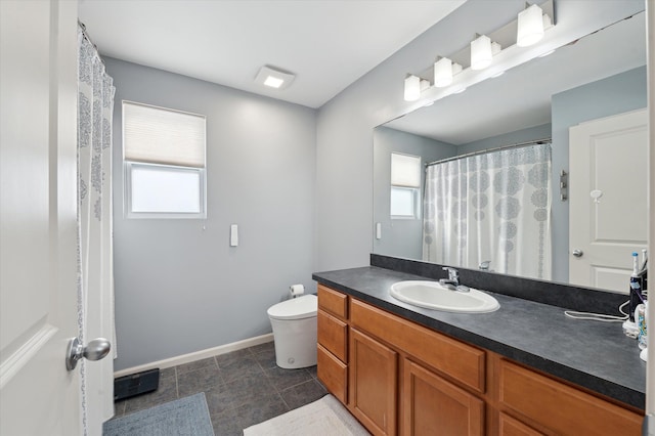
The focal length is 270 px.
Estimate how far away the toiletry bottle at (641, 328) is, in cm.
84.0
